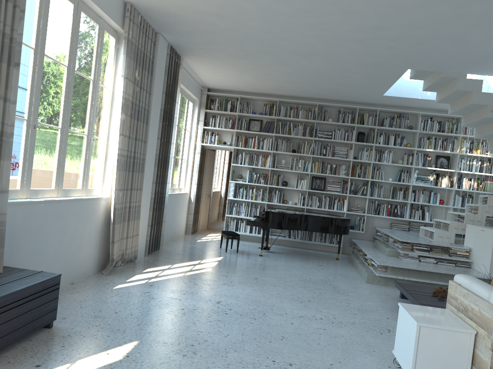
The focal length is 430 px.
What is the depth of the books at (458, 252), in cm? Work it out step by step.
Edges: (449, 251), (469, 253)
True size ≈ 33.0 cm
Size in the image = sqrt((469 - 449)^2 + (253 - 251)^2) = 20 px
Depth = focal length * true size / size in the image = 430 * 33.0 / 20 = 709.5 cm
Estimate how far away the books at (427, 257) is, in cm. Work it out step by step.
Edges: (418, 256), (435, 258)
True size ≈ 27.5 cm
Size in the image = sqrt((435 - 418)^2 + (258 - 256)^2) = 17 px
Depth = focal length * true size / size in the image = 430 * 27.5 / 17 = 695.6 cm
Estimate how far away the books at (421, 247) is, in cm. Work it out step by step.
Edges: (412, 247), (430, 248)
True size ≈ 28.3 cm
Size in the image = sqrt((430 - 412)^2 + (248 - 247)^2) = 18 px
Depth = focal length * true size / size in the image = 430 * 28.3 / 18 = 676.1 cm
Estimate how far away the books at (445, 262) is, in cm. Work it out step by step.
Edges: (437, 261), (455, 263)
True size ≈ 29.8 cm
Size in the image = sqrt((455 - 437)^2 + (263 - 261)^2) = 18 px
Depth = focal length * true size / size in the image = 430 * 29.8 / 18 = 711.9 cm
